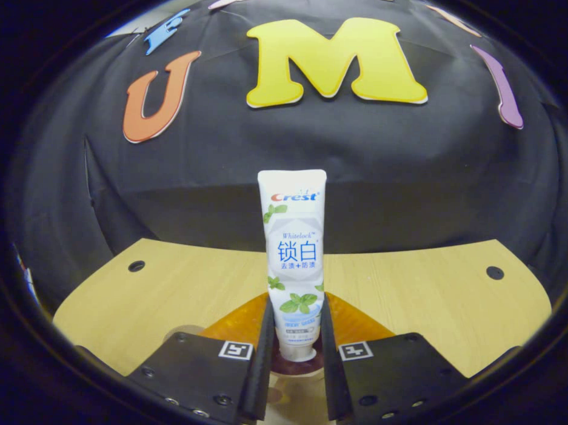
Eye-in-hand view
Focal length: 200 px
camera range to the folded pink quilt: Not found.
